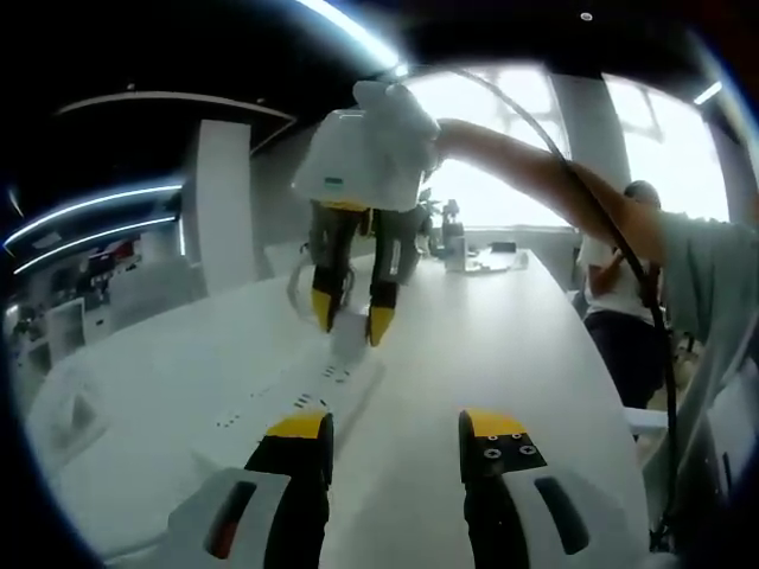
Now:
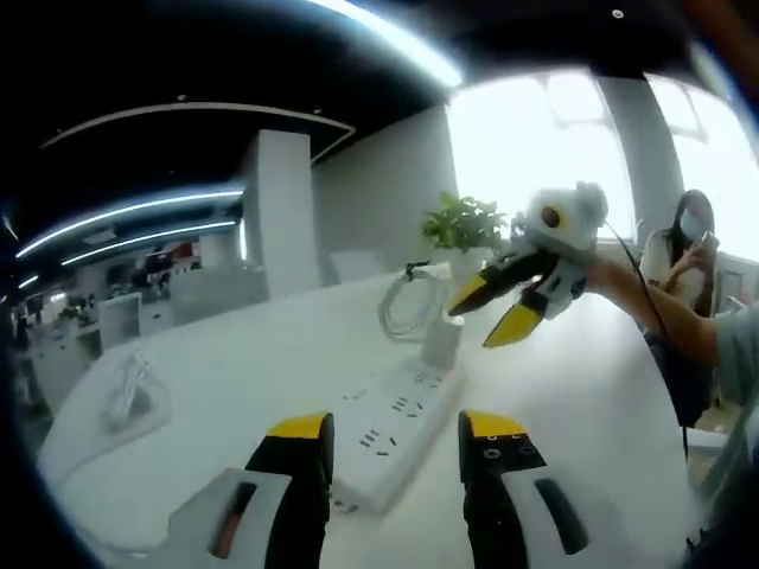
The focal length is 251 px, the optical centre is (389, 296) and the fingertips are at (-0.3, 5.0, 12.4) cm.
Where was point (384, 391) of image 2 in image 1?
[292, 383]
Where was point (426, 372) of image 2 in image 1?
[335, 363]
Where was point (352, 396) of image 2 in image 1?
[258, 393]
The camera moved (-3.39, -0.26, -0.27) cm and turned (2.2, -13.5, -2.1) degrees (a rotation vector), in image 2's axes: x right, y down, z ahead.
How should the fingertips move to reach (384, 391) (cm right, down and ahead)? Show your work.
Match in image 1: (292, 383)
Lens distortion: too large to triangulate
Estimated depth ~ 21.3 cm
Right of the camera ~ -0.4 cm
Down from the camera ~ 8.5 cm
Offset = (right, down, depth) - fingertips = (-0.4, 8.5, 21.3) - (-0.3, 5.0, 12.4) = (-0.1, 3.5, 8.9) cm
Would closing now pinch that exact spot? no
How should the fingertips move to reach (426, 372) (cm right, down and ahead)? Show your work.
Match in image 1: (335, 363)
Lens distortion: too large to triangulate
Estimated depth ~ 24.4 cm
Right of the camera ~ 3.8 cm
Down from the camera ~ 7.7 cm
Offset = (right, down, depth) - fingertips = (3.8, 7.7, 24.4) - (-0.3, 5.0, 12.4) = (4.1, 2.7, 12.0) cm
Would closing now pinch that exact spot? no
